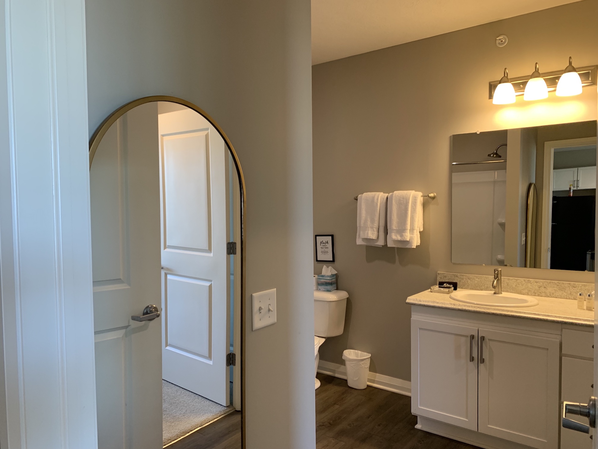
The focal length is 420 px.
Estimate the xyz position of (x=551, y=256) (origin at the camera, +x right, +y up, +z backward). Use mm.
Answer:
(1576, -201, -2607)

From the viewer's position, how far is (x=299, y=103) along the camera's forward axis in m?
1.38

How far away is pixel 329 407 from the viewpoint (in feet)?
9.89

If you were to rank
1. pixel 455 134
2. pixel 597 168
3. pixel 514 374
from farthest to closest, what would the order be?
1. pixel 455 134
2. pixel 514 374
3. pixel 597 168

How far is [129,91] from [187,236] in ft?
1.17

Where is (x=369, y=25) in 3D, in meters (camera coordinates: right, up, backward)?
(0.47, 1.34, -2.80)

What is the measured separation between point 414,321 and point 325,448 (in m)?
0.94

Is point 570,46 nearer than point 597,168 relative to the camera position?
No

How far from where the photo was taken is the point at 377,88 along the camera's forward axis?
10.8 ft

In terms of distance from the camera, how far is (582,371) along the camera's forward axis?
2.11 m

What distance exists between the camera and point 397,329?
3252 millimetres

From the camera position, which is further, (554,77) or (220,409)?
(554,77)

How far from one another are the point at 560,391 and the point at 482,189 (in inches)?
50.8

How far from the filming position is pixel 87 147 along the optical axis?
22.0 inches

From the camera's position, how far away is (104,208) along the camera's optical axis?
81 centimetres

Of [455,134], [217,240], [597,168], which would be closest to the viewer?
[597,168]

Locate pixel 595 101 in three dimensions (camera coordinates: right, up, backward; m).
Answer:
(1.70, 0.71, -2.40)

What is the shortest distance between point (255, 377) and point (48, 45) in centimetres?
99

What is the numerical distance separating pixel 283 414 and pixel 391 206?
205 cm

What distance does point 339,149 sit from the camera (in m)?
3.52

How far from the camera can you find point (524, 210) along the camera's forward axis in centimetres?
268

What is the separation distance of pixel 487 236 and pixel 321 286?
135 cm

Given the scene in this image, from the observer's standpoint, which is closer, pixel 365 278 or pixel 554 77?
pixel 554 77
